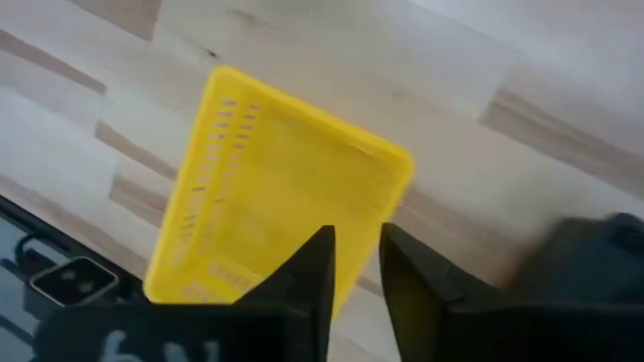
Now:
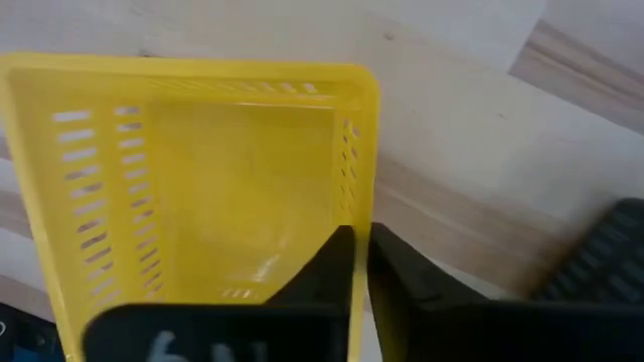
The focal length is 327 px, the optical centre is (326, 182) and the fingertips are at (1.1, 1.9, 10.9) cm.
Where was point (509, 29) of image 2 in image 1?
[477, 91]
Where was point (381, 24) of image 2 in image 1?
[391, 86]
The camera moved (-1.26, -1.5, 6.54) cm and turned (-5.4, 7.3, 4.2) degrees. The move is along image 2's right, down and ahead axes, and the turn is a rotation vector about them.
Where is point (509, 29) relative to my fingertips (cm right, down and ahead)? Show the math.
Match in image 1: (477, 91)
Lens distortion: small
With the camera's turn undone = (477, 91) rotated by (5.4, -7.3, -4.2) degrees = (425, 53)
Parallax in x = 425 - 509 = -84 px
Pixels from centre = 425 - 326 = 99 px
Depth = (focal length * move right - pixels from centre * move ahead) / parallax = (327 * (-1.26) - 99 * 6.54) / (-84) = (-412.02 - 647.46) / (-84) = -1059.48 / (-84) = 12.6 cm
Right of the camera = (x - centre x) * depth / focal length = (509 - 326) * 12.6 / 327 = 7.1 cm
Down from the camera = (y - centre y) * depth / focal length = (29 - 182) * 12.6 / 327 = -5.9 cm
From the fingertips = (right, down, depth) - fingertips = (7.1, -5.9, 12.6) - (1.1, 1.9, 10.9) = (6.0, -7.8, 1.7) cm
Between the fingers? no
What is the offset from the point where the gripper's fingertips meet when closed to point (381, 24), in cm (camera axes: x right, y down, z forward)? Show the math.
Match in image 1: (391, 86)
Lens distortion: small
With the camera's turn undone = (391, 86) rotated by (5.4, -7.3, -4.2) degrees = (342, 50)
Parallax in x = 342 - 381 = -39 px
Pixels from centre = 342 - 326 = 16 px
Depth = (focal length * move right - pixels from centre * move ahead) / parallax = (327 * (-1.26) - 16 * 6.54) / (-39) = (-412.02 - 104.64) / (-39) = -516.66 / (-39) = 13.2 cm
Right of the camera = (x - centre x) * depth / focal length = (381 - 326) * 13.2 / 327 = 2.2 cm
Down from the camera = (y - centre y) * depth / focal length = (24 - 182) * 13.2 / 327 = -6.4 cm
From the fingertips = (right, down, depth) - fingertips = (2.2, -6.4, 13.2) - (1.1, 1.9, 10.9) = (1.1, -8.3, 2.3) cm
Between the fingers? no
